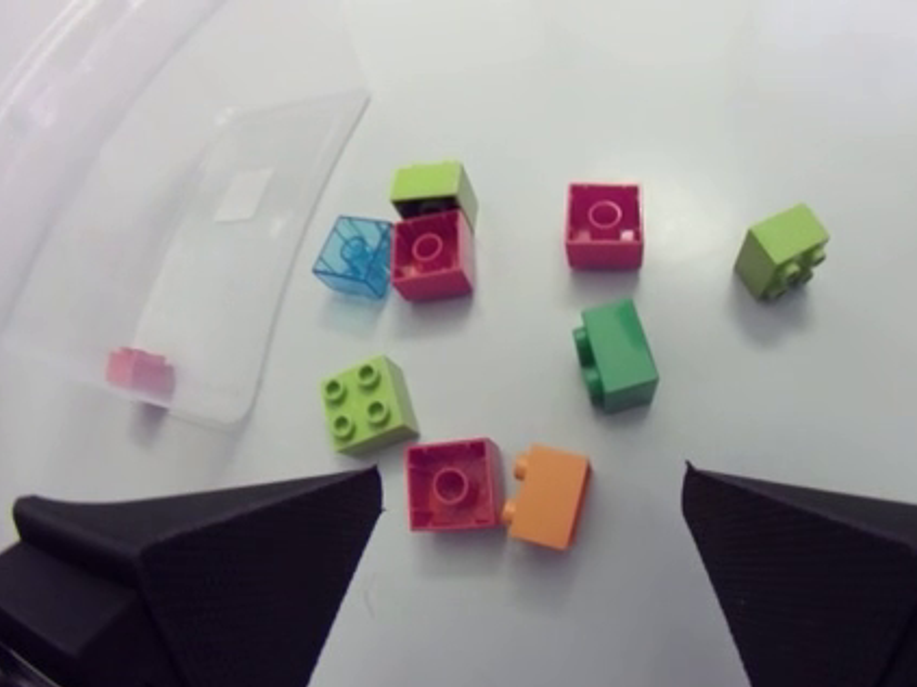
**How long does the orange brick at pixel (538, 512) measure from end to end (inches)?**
1.2 in

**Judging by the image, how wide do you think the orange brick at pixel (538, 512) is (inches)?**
0.8 in

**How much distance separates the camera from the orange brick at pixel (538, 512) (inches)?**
6.0 in

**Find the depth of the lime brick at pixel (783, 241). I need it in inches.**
6.7 in

